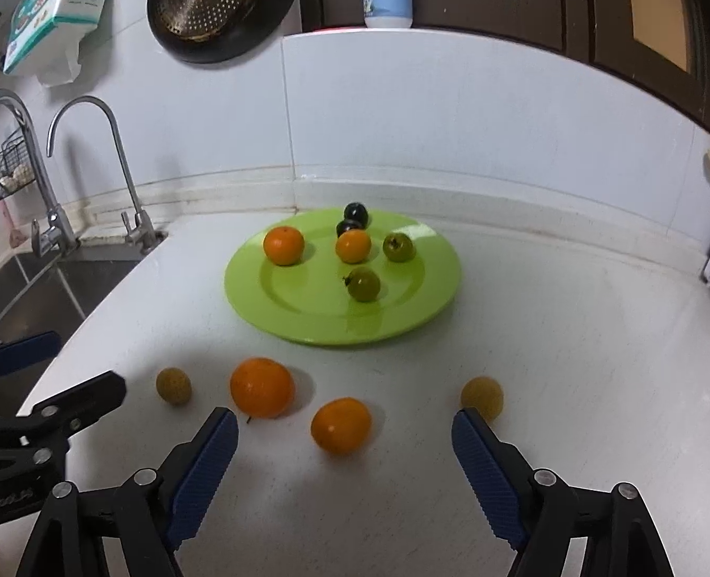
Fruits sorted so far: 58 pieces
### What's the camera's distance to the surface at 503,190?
Estimated at 37.0 cm.

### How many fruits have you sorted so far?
58 pieces

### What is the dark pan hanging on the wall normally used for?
It is normally used for cooking food on a stove.

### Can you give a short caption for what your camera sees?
Fruit on a kitchen counter

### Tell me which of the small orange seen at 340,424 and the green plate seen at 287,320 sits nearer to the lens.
That would be the small orange.

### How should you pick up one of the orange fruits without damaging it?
Close the gripper gently around its middle, using just enough force to lift it without bruising it.

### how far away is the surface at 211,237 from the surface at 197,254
Close to 3.9 cm.

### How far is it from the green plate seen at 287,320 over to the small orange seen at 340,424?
The distance is about 10.3 cm.

